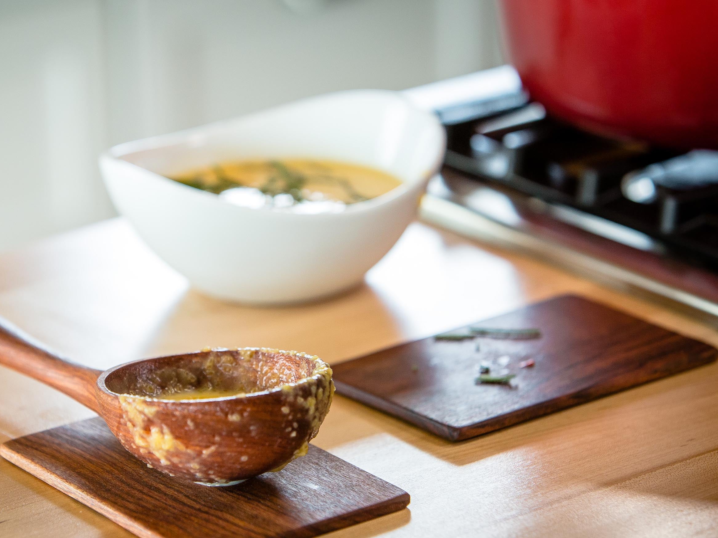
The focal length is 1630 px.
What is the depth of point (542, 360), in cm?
82.1
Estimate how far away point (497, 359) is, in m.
0.824
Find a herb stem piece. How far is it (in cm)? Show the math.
Location: (506, 332)
Edge pixels: (471, 331), (540, 333)
Apparent span = √((540 − 471)² + (333 − 331)²) = 69 px
Actual span ≈ 3.6 cm
Distance from the camera = focal length × actual span / apparent span = 1630 × 3.6 / 69 = 85.0 cm
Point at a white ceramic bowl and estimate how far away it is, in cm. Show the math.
Location: (278, 234)
Edge pixels: (134, 223), (439, 162)
Apparent span = √((439 − 134)² + (223 − 162)²) = 311 px
Actual span ≈ 17.1 cm
Distance from the camera = focal length × actual span / apparent span = 1630 × 17.1 / 311 = 89.6 cm
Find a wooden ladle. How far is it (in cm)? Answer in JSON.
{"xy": [132, 386], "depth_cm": 73.3}
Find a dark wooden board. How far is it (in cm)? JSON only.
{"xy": [199, 506], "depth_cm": 70.6}
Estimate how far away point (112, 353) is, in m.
0.856
